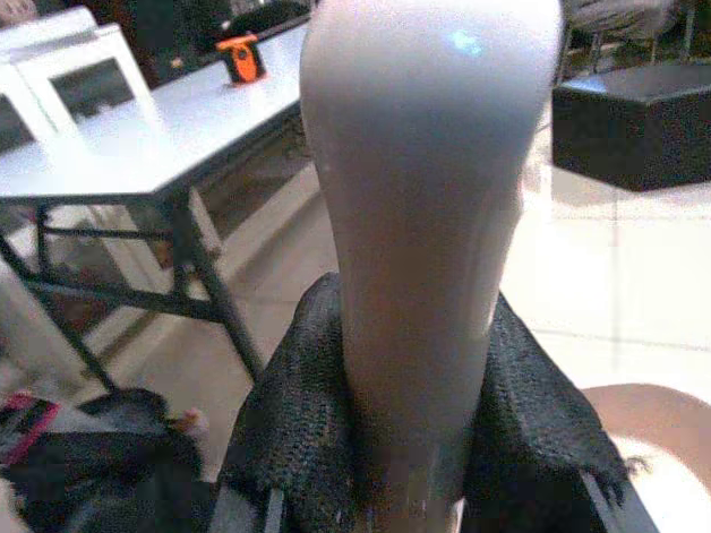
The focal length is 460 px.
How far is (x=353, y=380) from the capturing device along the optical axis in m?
0.063

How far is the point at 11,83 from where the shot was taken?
3.957ft

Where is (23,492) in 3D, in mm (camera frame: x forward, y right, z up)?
(818, -587, -400)

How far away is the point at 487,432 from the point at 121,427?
1090 mm

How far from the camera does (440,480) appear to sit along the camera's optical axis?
0.224ft

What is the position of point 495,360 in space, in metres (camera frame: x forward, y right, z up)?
(0.063, 0.019, -0.013)

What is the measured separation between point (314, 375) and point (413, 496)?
0.026m

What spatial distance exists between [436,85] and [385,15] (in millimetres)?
12

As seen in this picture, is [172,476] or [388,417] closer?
[388,417]

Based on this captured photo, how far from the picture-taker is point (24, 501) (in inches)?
32.27

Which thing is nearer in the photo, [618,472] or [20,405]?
[618,472]

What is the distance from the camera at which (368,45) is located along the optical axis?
6.2cm

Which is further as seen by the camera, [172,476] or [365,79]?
[172,476]

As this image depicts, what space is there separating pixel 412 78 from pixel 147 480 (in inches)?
37.55

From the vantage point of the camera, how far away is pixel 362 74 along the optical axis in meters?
0.062

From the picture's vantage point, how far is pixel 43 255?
36.19 inches

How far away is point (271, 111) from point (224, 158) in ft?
0.441

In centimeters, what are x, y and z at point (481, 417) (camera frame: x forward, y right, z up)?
(6.3, 1.7, -2.1)

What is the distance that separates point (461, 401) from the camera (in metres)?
0.060

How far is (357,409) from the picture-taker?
64 mm
